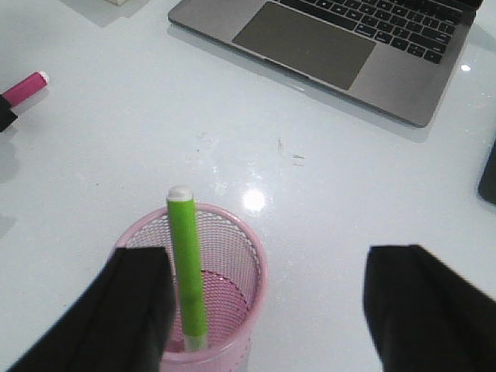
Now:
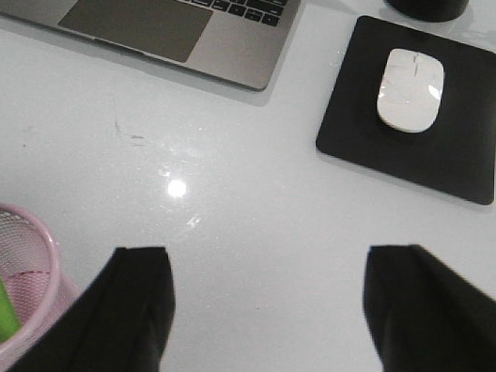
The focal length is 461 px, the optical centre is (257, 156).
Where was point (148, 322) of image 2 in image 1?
on the gripper
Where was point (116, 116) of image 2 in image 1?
[280, 134]
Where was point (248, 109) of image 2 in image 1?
[407, 144]
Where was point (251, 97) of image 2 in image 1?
[410, 132]
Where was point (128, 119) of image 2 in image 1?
[290, 138]
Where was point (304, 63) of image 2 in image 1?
[465, 104]
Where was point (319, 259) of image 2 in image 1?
hidden
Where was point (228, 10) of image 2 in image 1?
[391, 43]
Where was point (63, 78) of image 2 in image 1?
[233, 91]
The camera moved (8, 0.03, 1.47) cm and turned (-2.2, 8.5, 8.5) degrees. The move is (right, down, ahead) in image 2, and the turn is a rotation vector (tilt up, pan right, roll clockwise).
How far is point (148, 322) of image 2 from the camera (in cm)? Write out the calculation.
Match in image 1: it moves with the camera, so can't triangulate
Depth: about 9.2 cm
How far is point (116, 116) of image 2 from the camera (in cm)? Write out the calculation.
Match in image 1: (280, 134)
Lens distortion: small
With the camera's turn undone = (280, 134) rotated by (2.2, -8.5, -8.5) degrees = (207, 118)
Parallax in x = 207 - 116 = 91 px
Pixels from centre = 207 - 257 = -50 px
Depth = (focal length * move right - pixels from centre * move ahead) / parallax = (461 * 8 - (-50) * 1.47) / 91 = (3688 - (-73.5)) / 91 = 3761.5 / 91 = 41.3 cm
